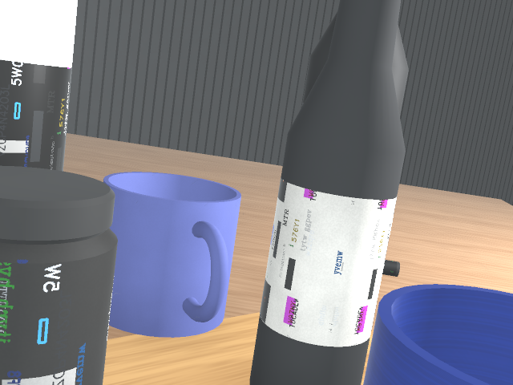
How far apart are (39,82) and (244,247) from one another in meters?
0.356

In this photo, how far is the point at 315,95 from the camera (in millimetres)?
292

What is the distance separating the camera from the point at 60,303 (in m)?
0.206

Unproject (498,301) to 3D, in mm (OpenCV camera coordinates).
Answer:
(66, 30, 165)

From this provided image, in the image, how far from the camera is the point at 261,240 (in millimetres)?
632

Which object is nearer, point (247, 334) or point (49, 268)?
point (49, 268)

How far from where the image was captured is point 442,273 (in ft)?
1.984

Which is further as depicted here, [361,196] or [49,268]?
[361,196]

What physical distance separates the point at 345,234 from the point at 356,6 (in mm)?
108

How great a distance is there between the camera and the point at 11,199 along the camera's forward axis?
19.5 cm

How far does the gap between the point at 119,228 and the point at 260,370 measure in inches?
4.79

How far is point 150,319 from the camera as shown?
0.366 m

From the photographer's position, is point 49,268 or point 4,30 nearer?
point 49,268

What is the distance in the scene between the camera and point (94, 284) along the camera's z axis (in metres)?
0.217

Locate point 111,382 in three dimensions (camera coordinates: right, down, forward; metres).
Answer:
(-0.075, 0.098, 0.309)

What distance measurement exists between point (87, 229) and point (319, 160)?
0.117 m

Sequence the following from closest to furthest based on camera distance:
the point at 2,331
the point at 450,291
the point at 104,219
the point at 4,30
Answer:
the point at 450,291
the point at 2,331
the point at 104,219
the point at 4,30

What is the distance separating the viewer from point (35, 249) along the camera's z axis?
7.89 inches

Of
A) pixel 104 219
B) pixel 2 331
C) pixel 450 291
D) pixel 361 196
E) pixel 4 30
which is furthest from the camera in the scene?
pixel 361 196

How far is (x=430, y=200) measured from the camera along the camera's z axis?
1065 mm

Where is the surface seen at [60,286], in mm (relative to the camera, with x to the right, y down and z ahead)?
(-67, 32, 204)

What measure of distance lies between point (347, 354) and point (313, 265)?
51 millimetres

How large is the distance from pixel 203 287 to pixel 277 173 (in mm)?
748
